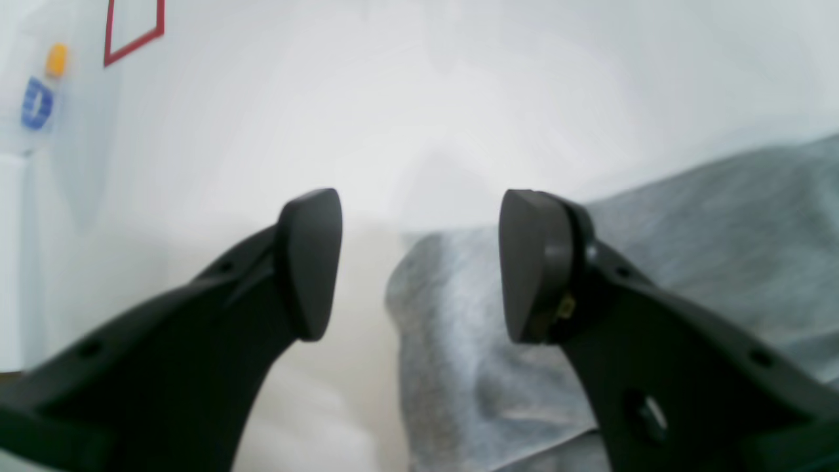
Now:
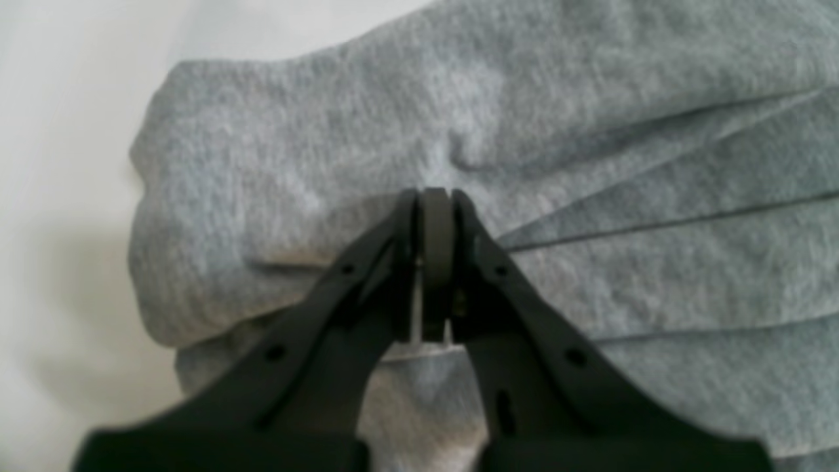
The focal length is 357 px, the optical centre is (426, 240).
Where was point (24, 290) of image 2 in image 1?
[248, 177]
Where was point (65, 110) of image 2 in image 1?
[299, 34]
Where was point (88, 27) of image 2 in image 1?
out of view
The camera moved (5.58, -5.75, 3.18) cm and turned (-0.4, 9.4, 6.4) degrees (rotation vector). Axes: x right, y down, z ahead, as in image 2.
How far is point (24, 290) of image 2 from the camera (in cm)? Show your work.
In image 1: (248, 177)
Lens distortion: too large to triangulate
Depth by eye ≈ 19.5 cm
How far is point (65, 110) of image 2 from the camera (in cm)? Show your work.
In image 1: (299, 34)
Lens distortion: small
Without the rotation = (299, 34) rotated by (0.4, -9.4, -6.4) degrees = (202, 34)
Disparity in x = 202 - 65 = 137 px
Pixels from centre = 202 - 426 = -224 px
Depth = (focal length * move right - pixels from centre * move ahead) / disparity = (357 * 5.58 - (-224) * 3.18) / 137 = (1992.06 - (-712.32)) / 137 = 2704.38 / 137 = 19.7 cm
